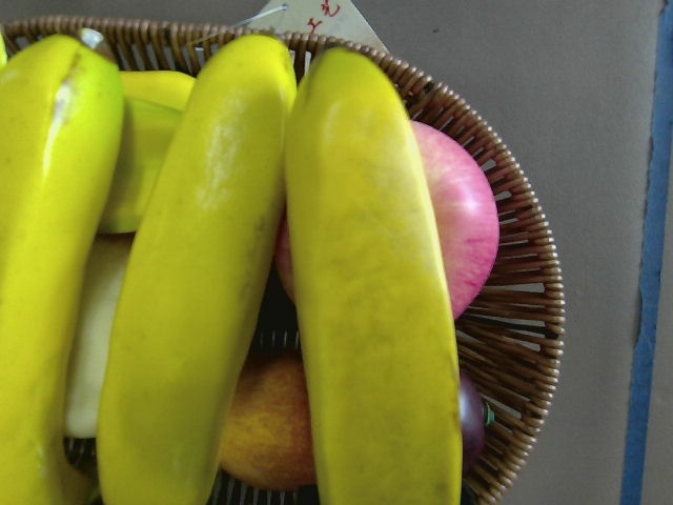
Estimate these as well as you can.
(1) Is the spot at pixel (261, 230) or the spot at pixel (519, 298) the nearer one?
Solution: Going with the spot at pixel (261, 230).
(2) depth from camera for the spot at pixel (359, 355)
Solution: The camera is 10.8 centimetres from the spot at pixel (359, 355).
(3) How far from the spot at pixel (519, 298) is the spot at pixel (261, 230)?
Solution: It's about 11.9 centimetres.
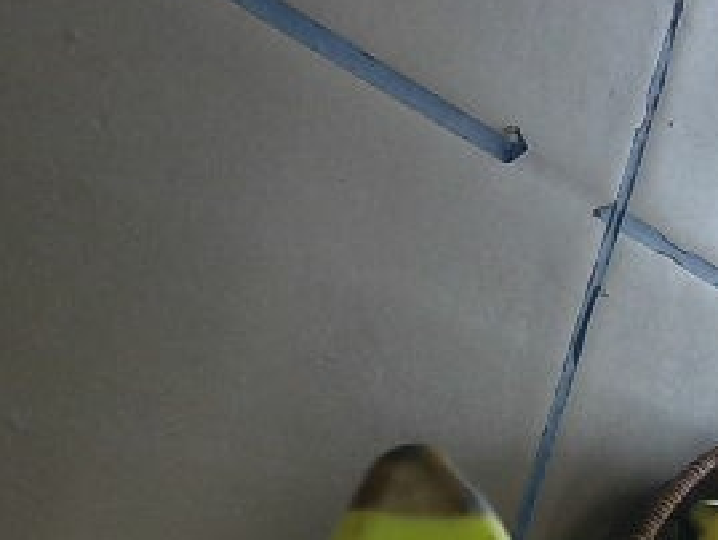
(4) Is the spot at pixel (86, 322) or the spot at pixel (665, 330) the nearer one?
Solution: Going with the spot at pixel (86, 322).
(5) depth from camera for the spot at pixel (564, 185)
Solution: The camera is 58.3 centimetres from the spot at pixel (564, 185).
(6) How far from the spot at pixel (564, 185) is the spot at pixel (86, 322)?
Solution: It's about 25.9 centimetres.
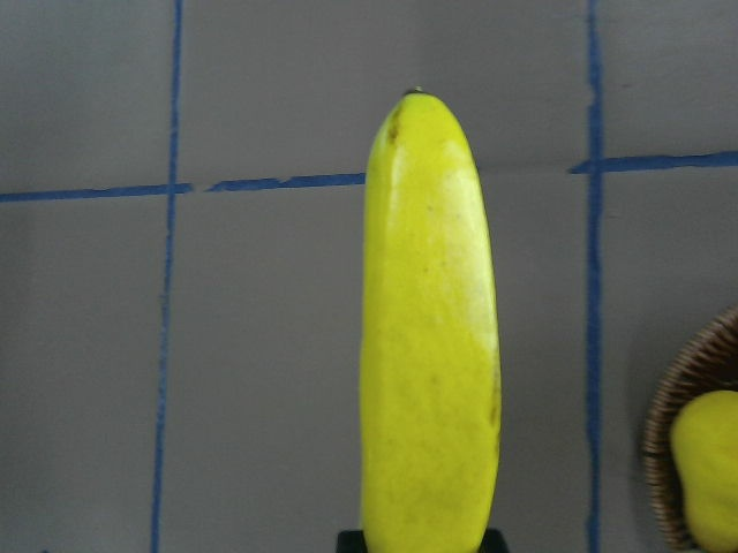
(7) Is the spot at pixel (22, 408) or the spot at pixel (471, 290) the nearer one?
Solution: Going with the spot at pixel (471, 290).
(8) depth from camera for the spot at pixel (619, 184)
Solution: The camera is 38.3 centimetres from the spot at pixel (619, 184).
(9) How far from the spot at pixel (619, 184) is the spot at pixel (471, 290)?
Solution: It's about 31.2 centimetres.
